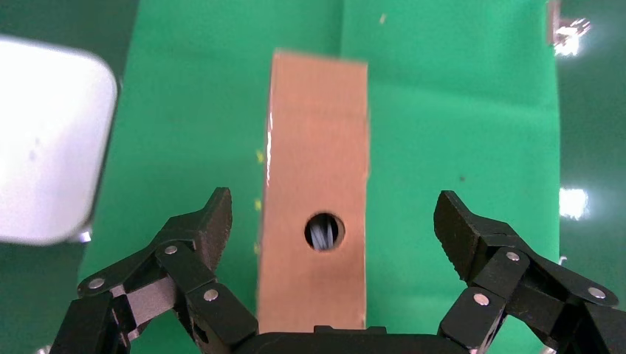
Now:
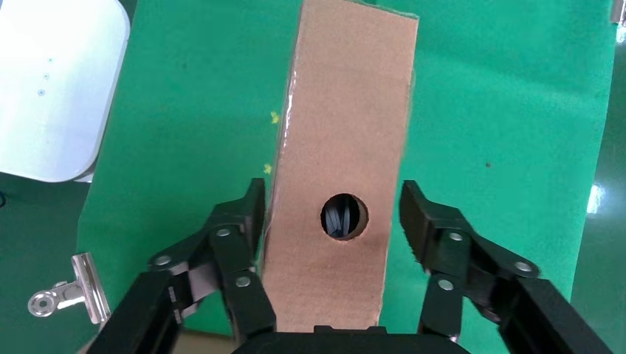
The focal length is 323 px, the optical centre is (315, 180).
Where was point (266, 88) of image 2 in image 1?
[247, 130]
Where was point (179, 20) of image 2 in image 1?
[162, 77]
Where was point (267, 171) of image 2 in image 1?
[255, 207]
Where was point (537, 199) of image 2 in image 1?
[511, 206]
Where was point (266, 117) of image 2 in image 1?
[251, 155]
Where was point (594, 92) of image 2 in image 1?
[545, 103]
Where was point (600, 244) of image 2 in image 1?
[576, 241]
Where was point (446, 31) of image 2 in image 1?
[405, 64]
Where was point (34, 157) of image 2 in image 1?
[26, 218]
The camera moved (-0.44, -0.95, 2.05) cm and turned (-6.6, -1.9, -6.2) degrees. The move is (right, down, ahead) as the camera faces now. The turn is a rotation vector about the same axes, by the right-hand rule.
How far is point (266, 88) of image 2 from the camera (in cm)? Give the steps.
Match in image 1: (247, 130)
Lens distortion: small
Without the rotation = (247, 130) rotated by (6.6, 1.9, 6.2) degrees = (264, 85)
Disparity in y = 85 − 88 = -3 px, too small to triangulate
Estimated depth ≈ 38.1 cm
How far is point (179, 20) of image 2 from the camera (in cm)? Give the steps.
Match in image 1: (162, 77)
Lens distortion: small
Without the rotation = (162, 77) rotated by (6.6, 1.9, 6.2) degrees = (182, 20)
Disparity in x = 182 − 179 = 3 px, too small to triangulate
Estimated depth ≈ 37.9 cm
